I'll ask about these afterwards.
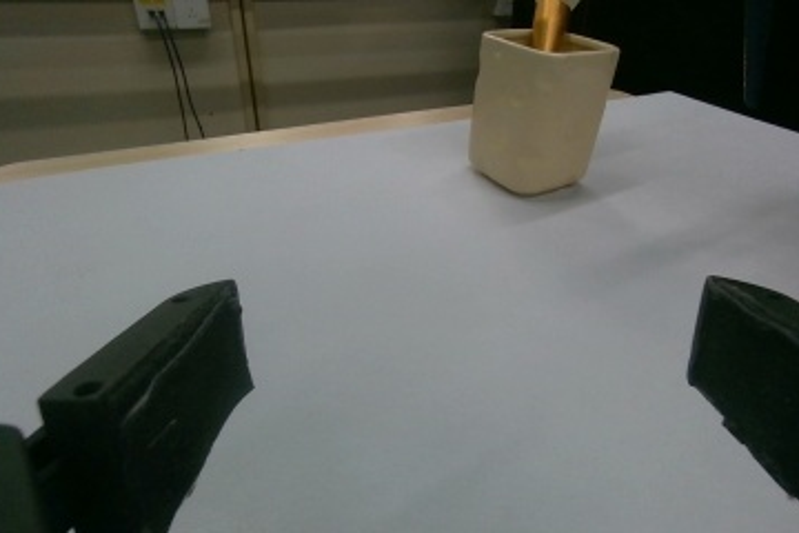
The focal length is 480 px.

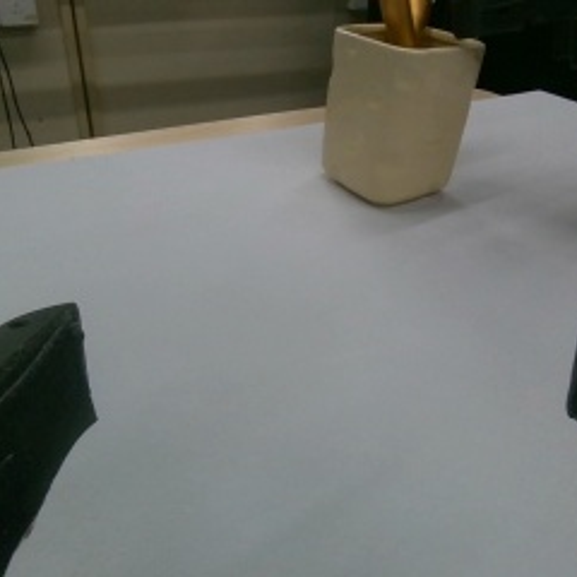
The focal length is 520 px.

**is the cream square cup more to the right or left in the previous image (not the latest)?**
right

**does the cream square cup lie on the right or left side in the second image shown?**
right

